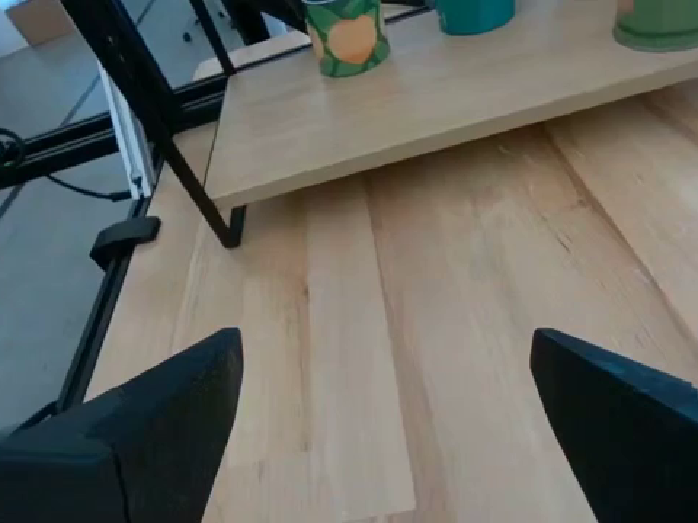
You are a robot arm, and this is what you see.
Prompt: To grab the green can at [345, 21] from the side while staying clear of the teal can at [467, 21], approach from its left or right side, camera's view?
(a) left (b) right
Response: a

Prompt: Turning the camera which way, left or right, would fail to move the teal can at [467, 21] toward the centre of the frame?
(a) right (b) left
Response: b

